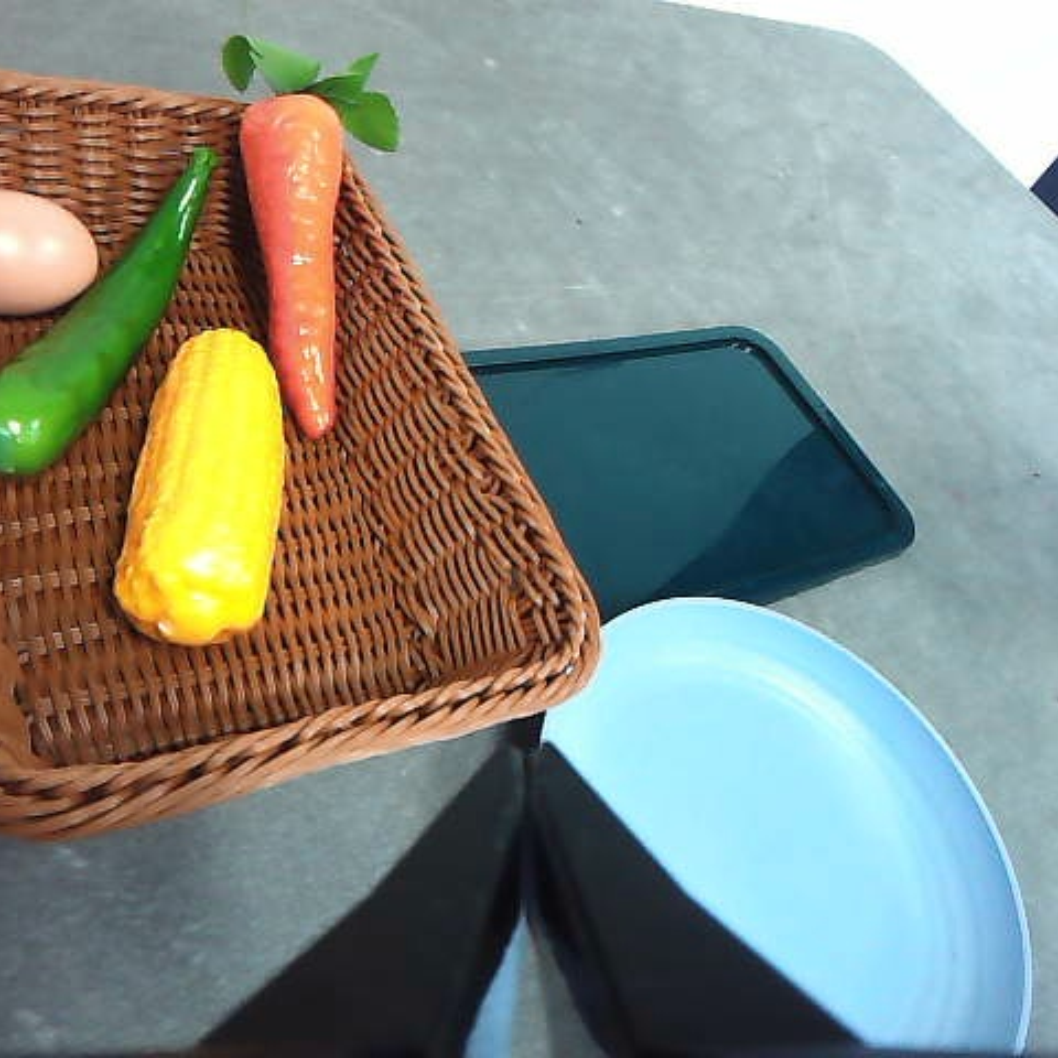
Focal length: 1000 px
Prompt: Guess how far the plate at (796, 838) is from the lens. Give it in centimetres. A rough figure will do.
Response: 39cm.

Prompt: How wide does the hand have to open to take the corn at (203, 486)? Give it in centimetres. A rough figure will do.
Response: 5cm.

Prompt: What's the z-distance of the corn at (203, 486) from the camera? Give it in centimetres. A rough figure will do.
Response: 31cm.

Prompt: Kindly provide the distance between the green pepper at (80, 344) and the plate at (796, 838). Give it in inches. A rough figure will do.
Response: 13in.

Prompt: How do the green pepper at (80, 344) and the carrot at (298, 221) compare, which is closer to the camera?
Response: The green pepper.

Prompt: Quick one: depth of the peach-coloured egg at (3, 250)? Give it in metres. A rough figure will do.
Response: 0.35m.

